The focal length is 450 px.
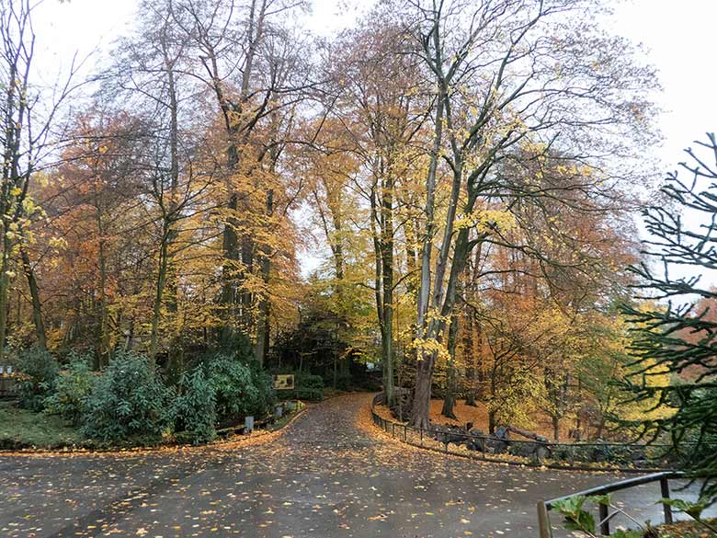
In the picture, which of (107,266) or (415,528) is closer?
(415,528)

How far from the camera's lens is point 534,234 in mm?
13875

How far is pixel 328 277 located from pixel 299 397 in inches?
274

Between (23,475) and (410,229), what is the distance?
13145mm

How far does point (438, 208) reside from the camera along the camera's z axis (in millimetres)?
16625

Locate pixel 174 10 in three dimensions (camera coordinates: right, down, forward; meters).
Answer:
(-6.38, -8.95, 15.55)

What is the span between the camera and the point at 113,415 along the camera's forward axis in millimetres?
11391

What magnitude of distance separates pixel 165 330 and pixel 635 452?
15.9 metres

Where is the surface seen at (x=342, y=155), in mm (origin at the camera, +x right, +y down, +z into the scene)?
(-721, -5065, 20109)

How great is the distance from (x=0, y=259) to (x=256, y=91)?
1058 cm

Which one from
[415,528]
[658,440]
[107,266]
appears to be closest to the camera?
[415,528]

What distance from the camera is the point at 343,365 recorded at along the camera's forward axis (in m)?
29.3

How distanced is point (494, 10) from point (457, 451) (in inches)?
486

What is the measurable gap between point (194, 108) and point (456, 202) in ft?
33.7

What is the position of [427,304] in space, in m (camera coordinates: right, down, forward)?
(2.29, 1.18, 14.80)

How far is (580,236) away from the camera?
16.6 meters

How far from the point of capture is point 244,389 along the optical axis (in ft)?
47.0

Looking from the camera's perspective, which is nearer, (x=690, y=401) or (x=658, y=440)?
(x=690, y=401)

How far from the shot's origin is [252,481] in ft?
26.8

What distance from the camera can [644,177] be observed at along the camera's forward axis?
12102 millimetres

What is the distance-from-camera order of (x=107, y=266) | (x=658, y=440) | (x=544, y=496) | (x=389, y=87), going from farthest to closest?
1. (x=107, y=266)
2. (x=389, y=87)
3. (x=658, y=440)
4. (x=544, y=496)

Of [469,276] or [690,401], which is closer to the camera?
[690,401]

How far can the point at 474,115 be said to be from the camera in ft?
45.2
